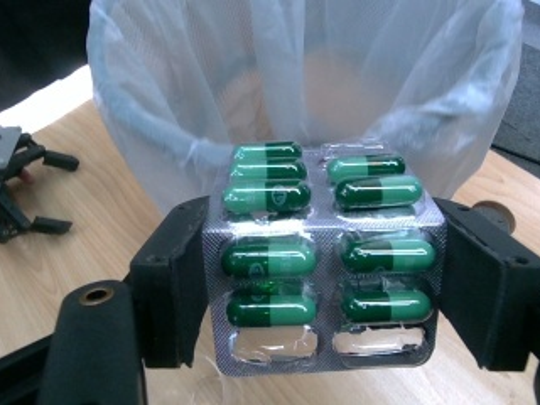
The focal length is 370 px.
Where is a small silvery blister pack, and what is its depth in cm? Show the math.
Position in the image: (324, 226)
Endpoints: (205, 261), (445, 249)
Size in pixels = sqrt((445 - 205)**2 + (261 - 249)**2) = 240 px
Physical size ~ 5.6 cm
Distance = focal length * physical size / size in pixels = 370 * 5.6 / 240 = 8.6 cm
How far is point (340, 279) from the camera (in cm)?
8.7
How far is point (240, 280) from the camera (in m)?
0.09
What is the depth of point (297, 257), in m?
0.08
